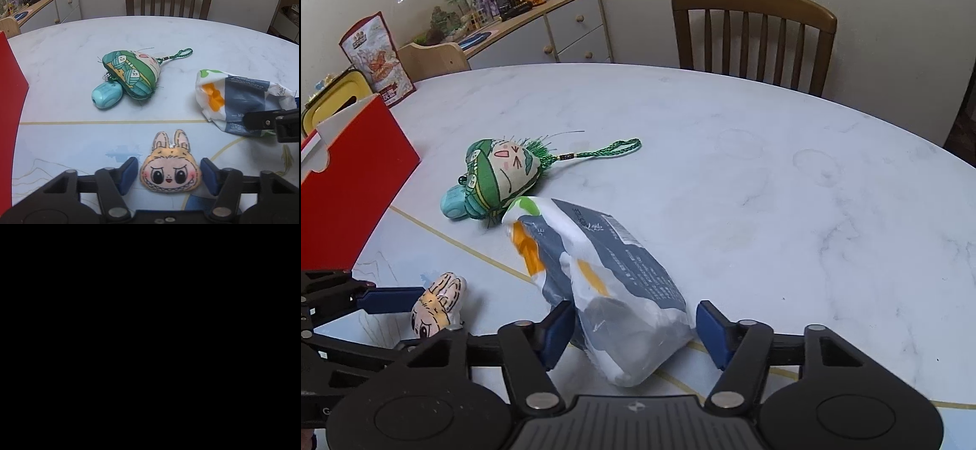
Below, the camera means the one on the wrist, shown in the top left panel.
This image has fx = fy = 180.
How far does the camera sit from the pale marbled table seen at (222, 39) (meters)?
0.326

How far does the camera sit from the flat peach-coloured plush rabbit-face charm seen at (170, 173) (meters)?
0.134

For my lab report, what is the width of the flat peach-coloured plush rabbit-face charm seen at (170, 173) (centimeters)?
4.4

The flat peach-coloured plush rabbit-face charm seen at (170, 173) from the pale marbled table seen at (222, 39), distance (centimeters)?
30.2

